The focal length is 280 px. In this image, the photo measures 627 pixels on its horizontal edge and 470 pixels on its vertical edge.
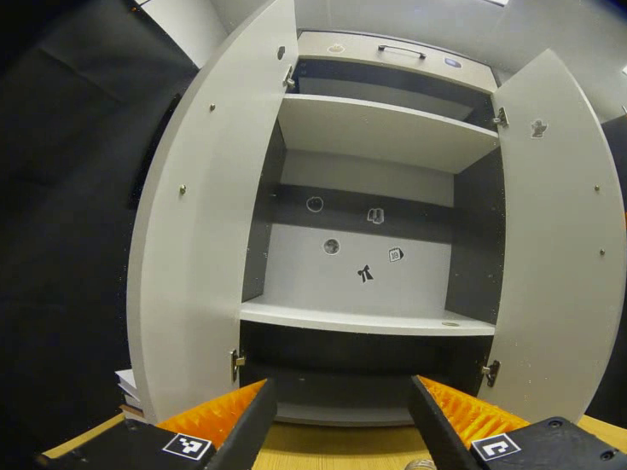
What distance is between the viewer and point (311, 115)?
524 millimetres

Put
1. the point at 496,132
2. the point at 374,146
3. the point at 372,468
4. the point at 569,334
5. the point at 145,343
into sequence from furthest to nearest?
the point at 374,146
the point at 496,132
the point at 372,468
the point at 569,334
the point at 145,343

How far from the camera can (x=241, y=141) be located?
32.0 cm

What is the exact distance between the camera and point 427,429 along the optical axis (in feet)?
0.283

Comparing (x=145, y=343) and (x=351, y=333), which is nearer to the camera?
(x=145, y=343)

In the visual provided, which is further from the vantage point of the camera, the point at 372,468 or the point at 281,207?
the point at 281,207

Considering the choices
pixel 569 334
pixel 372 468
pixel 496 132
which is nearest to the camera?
pixel 569 334

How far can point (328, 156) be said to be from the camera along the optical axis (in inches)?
27.81

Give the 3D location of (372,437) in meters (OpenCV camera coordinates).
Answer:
(0.124, 0.537, 0.463)

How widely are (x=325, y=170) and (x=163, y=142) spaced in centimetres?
56.3

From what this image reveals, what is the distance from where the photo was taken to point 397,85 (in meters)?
0.553

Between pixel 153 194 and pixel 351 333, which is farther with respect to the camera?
pixel 351 333

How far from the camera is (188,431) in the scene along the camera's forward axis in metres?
0.075

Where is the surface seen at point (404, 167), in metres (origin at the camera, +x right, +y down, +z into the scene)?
(0.243, -0.214, 0.696)

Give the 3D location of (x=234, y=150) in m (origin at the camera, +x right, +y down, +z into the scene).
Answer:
(-0.095, -0.114, 0.301)

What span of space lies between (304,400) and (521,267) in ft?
1.602

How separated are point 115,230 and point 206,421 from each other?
0.828 m

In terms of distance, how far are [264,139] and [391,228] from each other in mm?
416

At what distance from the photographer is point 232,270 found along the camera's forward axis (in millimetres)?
350

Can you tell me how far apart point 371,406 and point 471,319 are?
0.984ft

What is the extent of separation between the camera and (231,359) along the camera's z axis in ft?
1.114

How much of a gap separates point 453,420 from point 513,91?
630 millimetres

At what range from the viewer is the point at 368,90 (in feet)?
1.968
